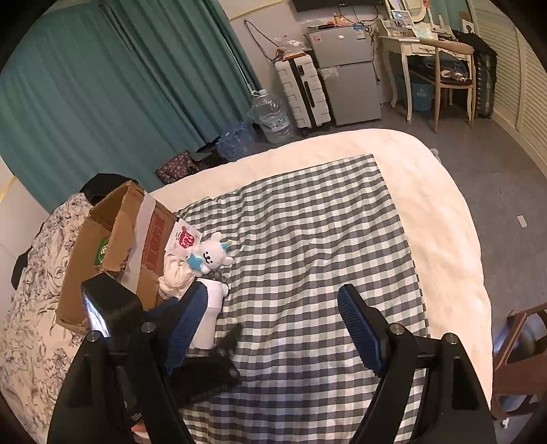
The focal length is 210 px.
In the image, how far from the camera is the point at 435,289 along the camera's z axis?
7.24 inches

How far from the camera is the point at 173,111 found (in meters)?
1.741

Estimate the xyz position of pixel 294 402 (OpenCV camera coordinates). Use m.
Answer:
(0.024, 0.196, 0.179)

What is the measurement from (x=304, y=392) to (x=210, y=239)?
24.8 centimetres

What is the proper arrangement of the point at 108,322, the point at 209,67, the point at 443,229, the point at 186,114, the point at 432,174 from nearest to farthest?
the point at 108,322 → the point at 443,229 → the point at 432,174 → the point at 209,67 → the point at 186,114

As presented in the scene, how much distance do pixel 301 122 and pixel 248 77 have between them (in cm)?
70.5

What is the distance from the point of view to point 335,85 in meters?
1.183

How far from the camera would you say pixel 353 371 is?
179 mm

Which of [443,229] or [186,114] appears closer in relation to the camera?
[443,229]

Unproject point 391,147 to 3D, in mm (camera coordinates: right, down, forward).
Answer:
(217, -151, 322)

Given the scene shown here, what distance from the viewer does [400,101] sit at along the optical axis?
1.366 meters

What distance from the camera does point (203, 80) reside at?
1.548 m

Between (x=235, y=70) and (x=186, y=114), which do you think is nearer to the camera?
(x=235, y=70)

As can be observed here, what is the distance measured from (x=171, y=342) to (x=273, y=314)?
0.201m

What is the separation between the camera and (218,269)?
32.1 cm

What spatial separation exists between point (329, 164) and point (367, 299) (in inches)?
9.06

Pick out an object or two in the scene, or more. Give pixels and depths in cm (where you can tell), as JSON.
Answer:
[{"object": "floral pillow", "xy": [34, 290]}, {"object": "plush", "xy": [210, 256], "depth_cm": 30.1}, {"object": "suitcase", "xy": [303, 92], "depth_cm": 126.5}, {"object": "white bed", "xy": [427, 205], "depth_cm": 23.9}, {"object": "water jug", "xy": [272, 118]}, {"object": "checked cloth", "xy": [325, 256], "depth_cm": 26.7}]

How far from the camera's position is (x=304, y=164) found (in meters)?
0.377
